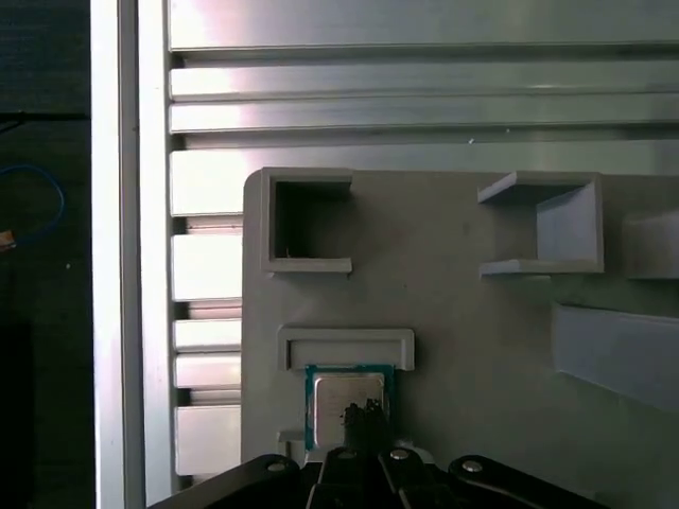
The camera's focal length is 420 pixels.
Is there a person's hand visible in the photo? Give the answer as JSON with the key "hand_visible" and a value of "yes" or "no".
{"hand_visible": "no"}
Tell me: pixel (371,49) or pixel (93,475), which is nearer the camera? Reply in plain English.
In the comparison between pixel (371,49) and pixel (93,475), the closer to the camera is pixel (371,49).
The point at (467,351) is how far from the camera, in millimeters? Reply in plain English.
The point at (467,351) lies at roughly 191 millimeters from the camera.
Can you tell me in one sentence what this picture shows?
A black robot gripper reaches over a square chip with a metal lid and a green edge, which sits in a holder on a grey plate with raised brackets, on top of a ribbed metal surface.
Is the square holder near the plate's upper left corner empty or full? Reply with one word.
Empty
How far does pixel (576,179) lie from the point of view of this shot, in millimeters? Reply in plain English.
As far as I can tell, pixel (576,179) is 156 millimeters from the camera.
